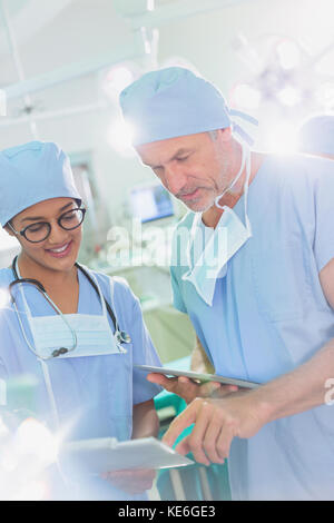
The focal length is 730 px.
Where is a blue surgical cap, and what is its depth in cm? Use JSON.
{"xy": [175, 106], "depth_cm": 144.5}
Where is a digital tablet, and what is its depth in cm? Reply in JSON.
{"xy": [198, 376], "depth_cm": 135.4}
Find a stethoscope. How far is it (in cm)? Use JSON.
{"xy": [41, 289], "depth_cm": 154.4}
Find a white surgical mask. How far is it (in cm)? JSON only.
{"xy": [218, 240], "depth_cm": 149.8}
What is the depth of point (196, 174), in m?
1.457
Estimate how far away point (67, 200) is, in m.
1.542
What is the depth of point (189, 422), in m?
1.236
